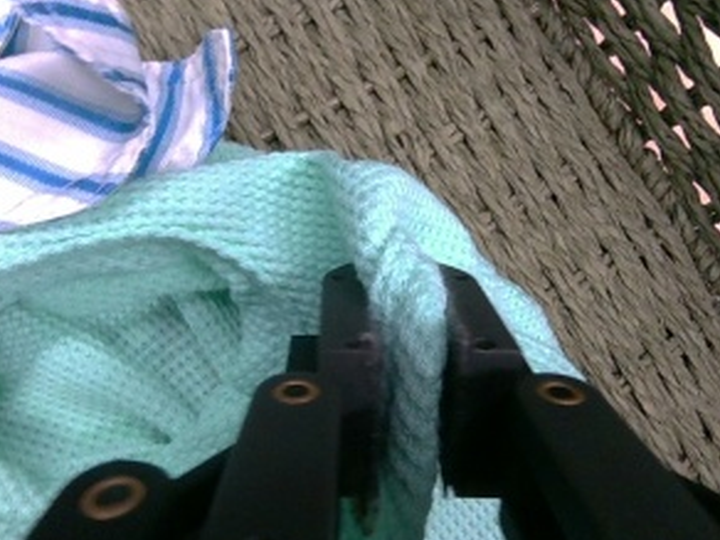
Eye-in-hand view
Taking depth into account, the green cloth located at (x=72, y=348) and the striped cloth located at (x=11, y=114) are 5 centimetres apart.
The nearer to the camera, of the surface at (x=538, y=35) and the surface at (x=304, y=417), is the surface at (x=304, y=417).
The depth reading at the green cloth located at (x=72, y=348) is 10 centimetres.
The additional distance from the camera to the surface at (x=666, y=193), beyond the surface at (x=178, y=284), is 5 centimetres.
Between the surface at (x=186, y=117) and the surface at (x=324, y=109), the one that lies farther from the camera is the surface at (x=324, y=109).
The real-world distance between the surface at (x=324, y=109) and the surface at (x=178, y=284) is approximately 7 centimetres.
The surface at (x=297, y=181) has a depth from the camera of 10 centimetres.
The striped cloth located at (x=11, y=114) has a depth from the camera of 10 centimetres.
